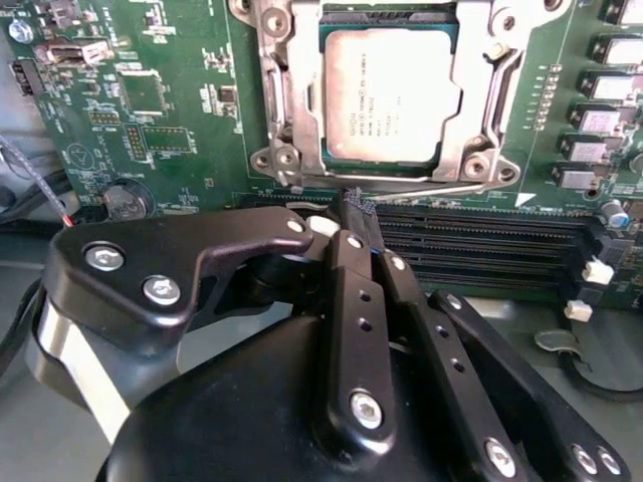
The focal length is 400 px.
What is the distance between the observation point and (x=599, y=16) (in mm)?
114

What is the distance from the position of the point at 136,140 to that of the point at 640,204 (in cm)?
19.6

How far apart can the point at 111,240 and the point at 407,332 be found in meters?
0.07

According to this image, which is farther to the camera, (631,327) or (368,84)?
(631,327)

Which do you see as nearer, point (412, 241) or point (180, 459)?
point (180, 459)

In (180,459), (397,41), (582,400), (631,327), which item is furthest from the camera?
(631,327)

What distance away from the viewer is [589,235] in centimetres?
14.5

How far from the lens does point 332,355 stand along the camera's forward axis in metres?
0.07

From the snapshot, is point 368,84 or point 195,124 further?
point 195,124

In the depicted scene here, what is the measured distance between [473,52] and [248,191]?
0.325 ft

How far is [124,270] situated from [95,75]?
11.6 centimetres

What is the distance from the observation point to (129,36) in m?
0.14

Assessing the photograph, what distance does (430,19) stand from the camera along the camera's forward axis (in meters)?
0.12

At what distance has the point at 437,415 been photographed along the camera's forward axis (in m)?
0.07

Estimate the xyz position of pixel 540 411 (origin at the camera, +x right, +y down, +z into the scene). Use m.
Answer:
(0.048, 0.038, 0.087)

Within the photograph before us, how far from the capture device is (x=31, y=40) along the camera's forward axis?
0.15m

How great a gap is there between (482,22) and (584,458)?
0.11 m

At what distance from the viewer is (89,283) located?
6.7 cm

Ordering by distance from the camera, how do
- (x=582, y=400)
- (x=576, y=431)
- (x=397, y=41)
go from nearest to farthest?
(x=576, y=431) → (x=397, y=41) → (x=582, y=400)

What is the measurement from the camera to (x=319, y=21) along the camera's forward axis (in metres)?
0.12

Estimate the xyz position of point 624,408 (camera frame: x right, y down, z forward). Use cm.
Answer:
(11.0, 6.1, 14.2)

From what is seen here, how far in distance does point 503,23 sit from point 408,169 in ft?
0.17

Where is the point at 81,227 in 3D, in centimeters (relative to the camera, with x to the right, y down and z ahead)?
(-4.6, -0.2, 7.6)
